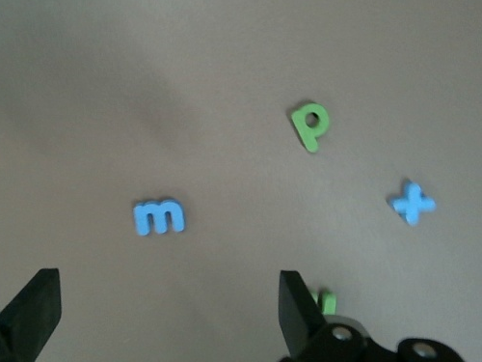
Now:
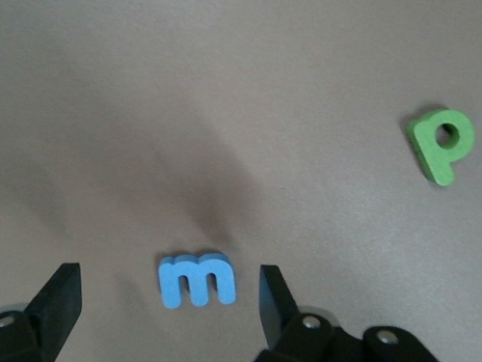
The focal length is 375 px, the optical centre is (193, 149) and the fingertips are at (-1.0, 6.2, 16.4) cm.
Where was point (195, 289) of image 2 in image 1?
[157, 222]
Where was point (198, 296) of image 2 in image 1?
[160, 227]
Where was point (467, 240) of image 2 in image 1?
[329, 186]
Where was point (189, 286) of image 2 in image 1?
[154, 220]
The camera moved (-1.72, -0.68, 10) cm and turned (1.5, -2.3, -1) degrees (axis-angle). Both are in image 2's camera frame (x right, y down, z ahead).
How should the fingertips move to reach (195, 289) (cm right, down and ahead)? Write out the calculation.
In image 1: (157, 222)
Lens distortion: small
Corrected for the turn = (157, 222) rotated by (-1.5, 2.3, 1) degrees = (171, 231)
Disparity in y = 231 - 289 = -58 px
Pixels from centre = 231 - 149 = 82 px
Depth = (focal length * move down - pixels from centre * move ahead) / disparity = (375 * (-0.68) - 82 * 10) / (-58) = (-255 - 820) / (-58) = -1075 / (-58) = 18.5 cm
Right of the camera = (x - centre x) * depth / focal length = (195 - 193) * 18.5 / 375 = 0.1 cm
Down from the camera = (y - centre y) * depth / focal length = (289 - 149) * 18.5 / 375 = 6.9 cm
Offset = (right, down, depth) - fingertips = (0.1, 6.9, 18.5) - (-1.0, 6.2, 16.4) = (1.1, 0.7, 2.1) cm
Would the fingertips close on that exact spot? no
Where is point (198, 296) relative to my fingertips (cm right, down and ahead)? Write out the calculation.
In image 1: (160, 227)
Lens distortion: small
Corrected for the turn = (160, 227) rotated by (-1.5, 2.3, 1) degrees = (174, 237)
Disparity in y = 237 - 296 = -59 px
Pixels from centre = 237 - 149 = 88 px
Depth = (focal length * move down - pixels from centre * move ahead) / disparity = (375 * (-0.68) - 88 * 10) / (-59) = (-255 - 880) / (-59) = -1135 / (-59) = 19.2 cm
Right of the camera = (x - centre x) * depth / focal length = (198 - 193) * 19.2 / 375 = 0.3 cm
Down from the camera = (y - centre y) * depth / focal length = (296 - 149) * 19.2 / 375 = 7.5 cm
Offset = (right, down, depth) - fingertips = (0.3, 7.5, 19.2) - (-1.0, 6.2, 16.4) = (1.3, 1.3, 2.8) cm
Would the fingertips close on that exact spot? no
